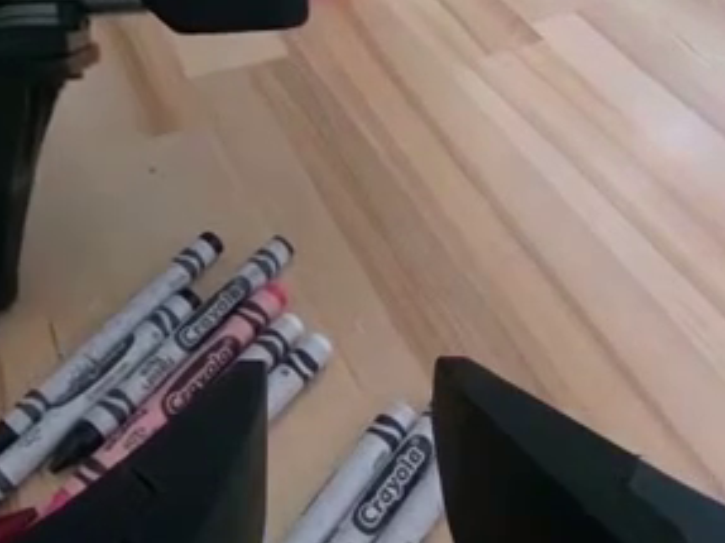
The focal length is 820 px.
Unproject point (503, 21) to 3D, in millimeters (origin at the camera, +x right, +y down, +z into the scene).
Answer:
(56, -102, 337)

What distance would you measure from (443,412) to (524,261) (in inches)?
6.10

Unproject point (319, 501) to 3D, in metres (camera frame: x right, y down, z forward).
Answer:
(-0.011, 0.054, 0.196)

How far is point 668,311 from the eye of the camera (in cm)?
24.4

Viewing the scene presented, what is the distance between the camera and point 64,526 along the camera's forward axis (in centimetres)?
6.1

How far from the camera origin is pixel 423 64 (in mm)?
316

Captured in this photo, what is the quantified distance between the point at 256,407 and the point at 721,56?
298 mm

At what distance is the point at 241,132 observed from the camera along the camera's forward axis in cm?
28.5

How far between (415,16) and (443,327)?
15.6 cm

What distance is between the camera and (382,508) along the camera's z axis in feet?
0.635

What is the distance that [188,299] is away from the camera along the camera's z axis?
23.2 cm

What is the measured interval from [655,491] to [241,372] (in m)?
0.049

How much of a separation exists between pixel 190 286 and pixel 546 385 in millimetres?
103

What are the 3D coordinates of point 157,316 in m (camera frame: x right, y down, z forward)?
(-0.057, 0.013, 0.225)

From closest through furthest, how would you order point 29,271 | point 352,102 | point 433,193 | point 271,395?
point 271,395 < point 29,271 < point 433,193 < point 352,102

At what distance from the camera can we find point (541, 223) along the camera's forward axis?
265 millimetres

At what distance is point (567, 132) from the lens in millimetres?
294

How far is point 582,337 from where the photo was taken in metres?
0.237

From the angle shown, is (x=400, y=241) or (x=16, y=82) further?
(x=400, y=241)

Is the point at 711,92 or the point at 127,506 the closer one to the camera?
the point at 127,506

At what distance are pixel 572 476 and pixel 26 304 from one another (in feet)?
0.640

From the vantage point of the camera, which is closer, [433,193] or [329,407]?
[329,407]

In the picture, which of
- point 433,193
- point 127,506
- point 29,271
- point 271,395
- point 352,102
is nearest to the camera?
point 127,506
